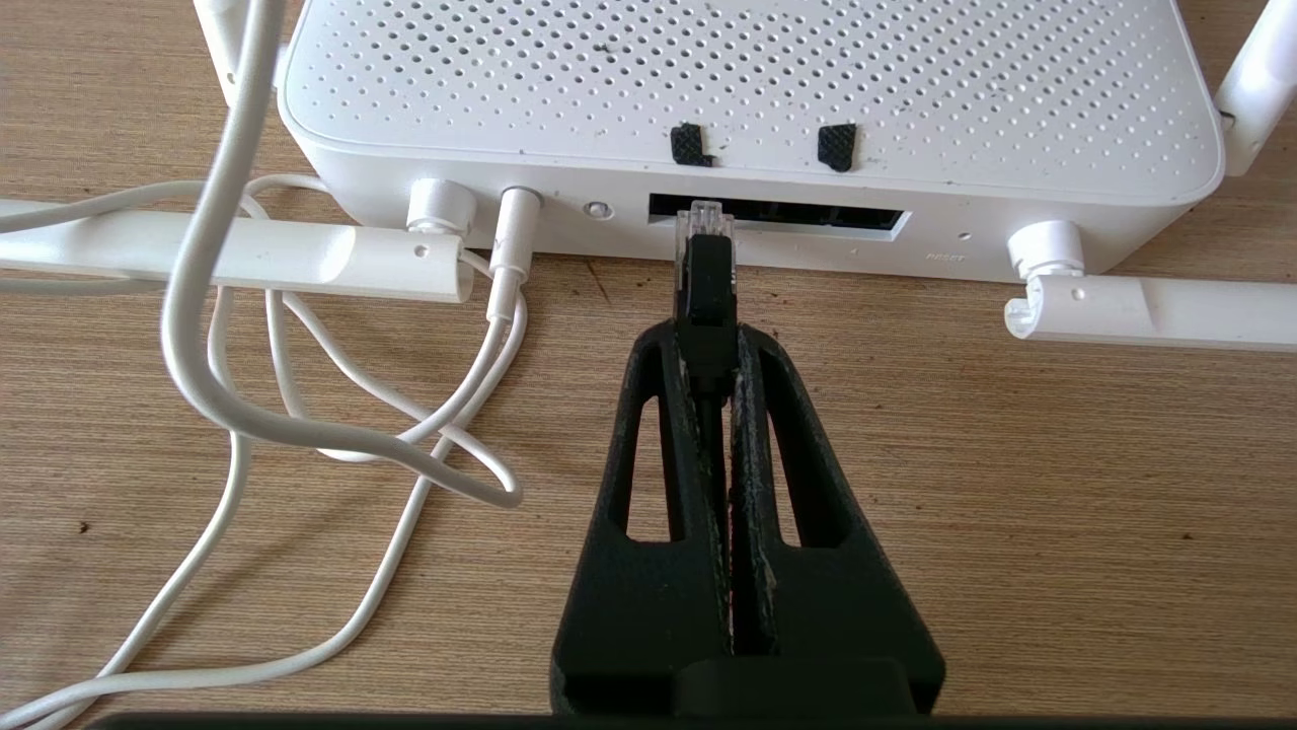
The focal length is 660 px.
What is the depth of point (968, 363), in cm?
16.0
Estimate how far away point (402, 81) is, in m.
0.141
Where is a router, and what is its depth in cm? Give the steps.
Pixel: (750, 101)
Edges: (296, 141), (1223, 141)
Span in pixels = 1223 - 296 = 927 px
Physical span ≈ 20.1 cm
Distance from the camera = focal length × physical span / span in pixels = 660 × 20.1 / 927 = 14.3 cm
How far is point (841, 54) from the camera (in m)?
0.149
